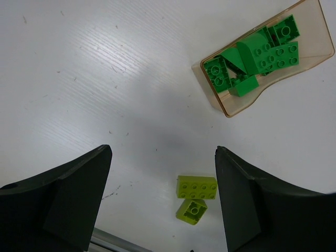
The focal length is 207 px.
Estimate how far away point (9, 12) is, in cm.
26.0
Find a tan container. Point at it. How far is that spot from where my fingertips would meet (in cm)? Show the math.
Where the fingertips would meet: at (159, 151), depth ≈ 14.9 cm
Tan container: at (315, 37), depth ≈ 29.0 cm
Ahead = object depth - fingertip depth = 29.0 - 14.9 = 14.1 cm
Right of the fingertips ≈ 21.6 cm
Down from the fingertips ≈ -14.6 cm
Total distance = sqrt(ahead^2 + right^2 + down^2) = sqrt(14.1^2 + 21.6^2 + (-14.6)^2) = 29.6 cm
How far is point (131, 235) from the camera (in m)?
0.36
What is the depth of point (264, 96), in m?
0.33
